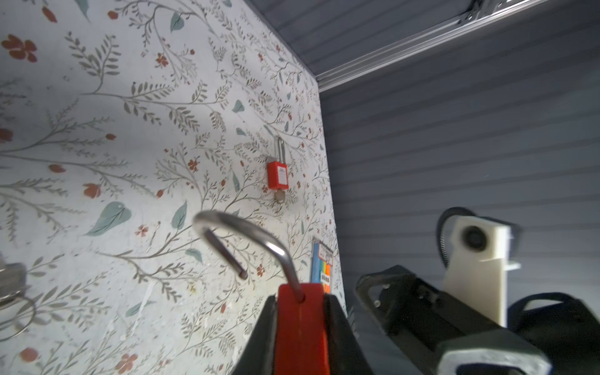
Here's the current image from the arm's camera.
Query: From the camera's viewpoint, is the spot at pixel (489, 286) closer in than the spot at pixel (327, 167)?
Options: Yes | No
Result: Yes
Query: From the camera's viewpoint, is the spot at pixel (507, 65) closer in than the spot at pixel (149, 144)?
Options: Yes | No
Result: No
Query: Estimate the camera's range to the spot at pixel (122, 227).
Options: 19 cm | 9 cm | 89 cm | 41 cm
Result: 19 cm
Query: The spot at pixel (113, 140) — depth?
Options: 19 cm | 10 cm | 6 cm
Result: 19 cm
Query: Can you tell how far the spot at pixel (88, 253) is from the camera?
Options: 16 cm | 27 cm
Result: 16 cm
